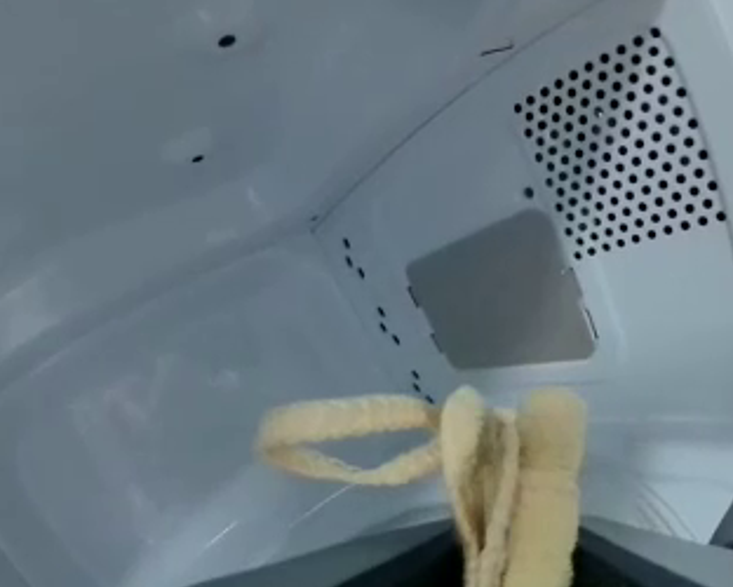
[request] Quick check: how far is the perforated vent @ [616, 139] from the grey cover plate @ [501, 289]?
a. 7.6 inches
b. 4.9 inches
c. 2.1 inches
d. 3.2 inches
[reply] d.
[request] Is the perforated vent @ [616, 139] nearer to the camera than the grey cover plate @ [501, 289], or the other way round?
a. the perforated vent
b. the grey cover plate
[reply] a.
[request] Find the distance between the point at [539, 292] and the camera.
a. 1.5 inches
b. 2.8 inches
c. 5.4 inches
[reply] c.
